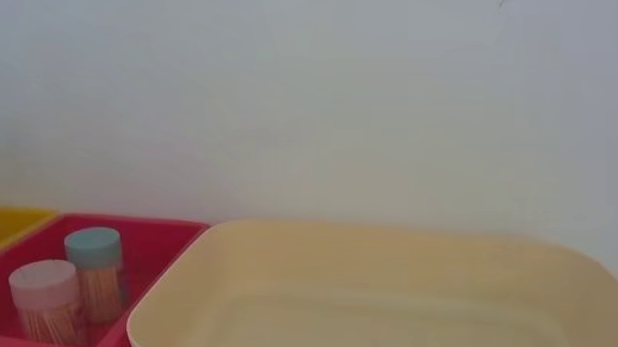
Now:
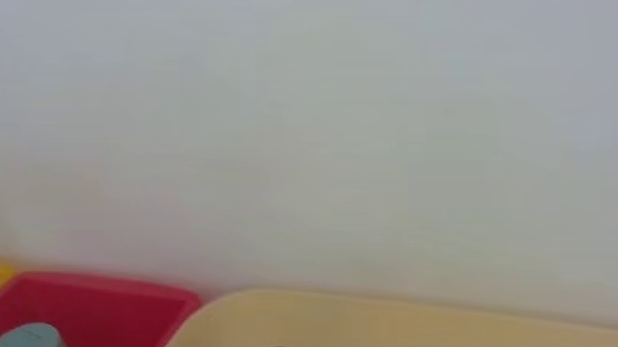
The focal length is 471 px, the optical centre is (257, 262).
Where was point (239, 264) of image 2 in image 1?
[234, 210]
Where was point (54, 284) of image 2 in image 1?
[88, 222]
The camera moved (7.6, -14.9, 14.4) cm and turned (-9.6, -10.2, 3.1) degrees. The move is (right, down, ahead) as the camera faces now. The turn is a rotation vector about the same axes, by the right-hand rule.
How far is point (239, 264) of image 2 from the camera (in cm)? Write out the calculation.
Match in image 1: (234, 210)
Lens distortion: small
With the camera's turn undone = (234, 210) rotated by (9.6, 10.2, -3.1) degrees = (314, 126)
Parallax in y = 126 - 264 = -138 px
Pixels from centre = 126 - 262 = -136 px
Depth = (focal length * move down - pixels from centre * move ahead) / parallax = (471 * (-14.9) - (-136) * 14.4) / (-138) = (-7017.9 - (-1958.4)) / (-138) = -5059.5 / (-138) = 36.7 cm
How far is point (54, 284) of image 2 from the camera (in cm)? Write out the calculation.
Match in image 1: (88, 222)
Lens distortion: small
With the camera's turn undone = (88, 222) rotated by (9.6, 10.2, -3.1) degrees = (171, 151)
Parallax in y = 151 - 284 = -133 px
Pixels from centre = 151 - 262 = -111 px
Depth = (focal length * move down - pixels from centre * move ahead) / parallax = (471 * (-14.9) - (-111) * 14.4) / (-133) = (-7017.9 - (-1598.4)) / (-133) = -5419.5 / (-133) = 40.7 cm
